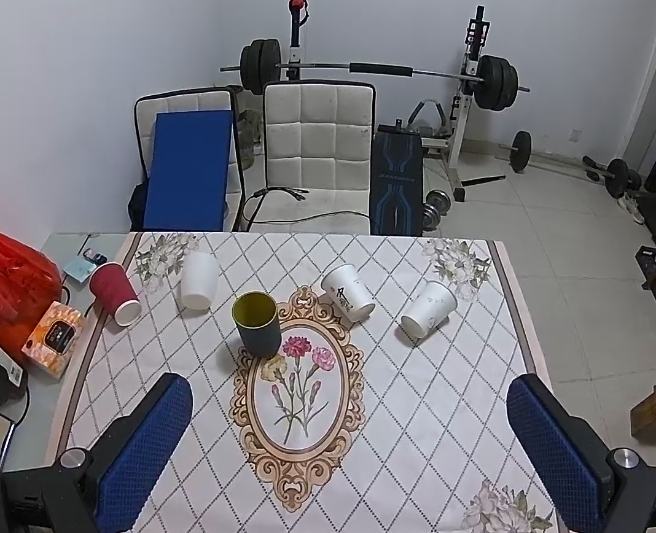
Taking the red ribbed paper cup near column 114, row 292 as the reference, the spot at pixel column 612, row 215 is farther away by 1.504 meters.
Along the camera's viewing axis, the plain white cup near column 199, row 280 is 0.698 meters out.
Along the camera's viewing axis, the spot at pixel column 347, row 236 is 0.861 meters out.
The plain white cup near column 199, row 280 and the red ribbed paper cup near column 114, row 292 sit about 0.177 meters from each other.
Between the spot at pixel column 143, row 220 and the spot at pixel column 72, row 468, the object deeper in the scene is the spot at pixel column 143, row 220.
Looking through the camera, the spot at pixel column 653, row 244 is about 1.959 meters away.
